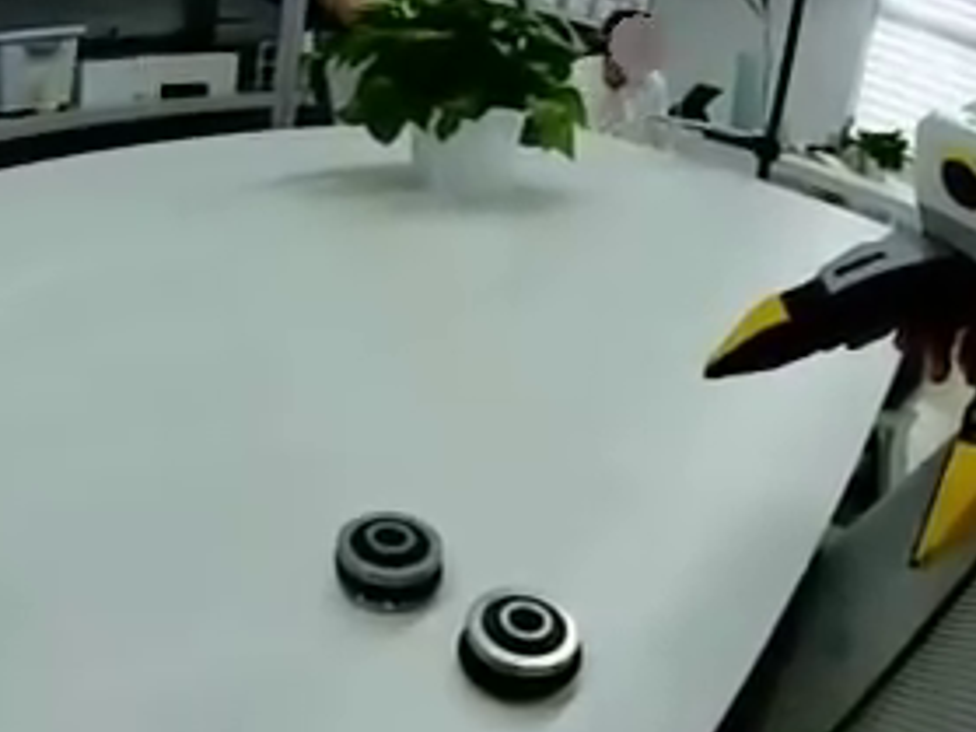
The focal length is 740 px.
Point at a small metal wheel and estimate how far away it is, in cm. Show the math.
Pixel: (515, 646)
Endpoints: (460, 646), (578, 646)
Size in pixels = 578 - 460 = 118 px
Real size: about 4.3 cm
Depth = focal length * real size / size in pixels = 740 * 4.3 / 118 = 27.0 cm
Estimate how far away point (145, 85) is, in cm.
204.3
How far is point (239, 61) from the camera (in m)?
2.367
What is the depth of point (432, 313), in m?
0.551
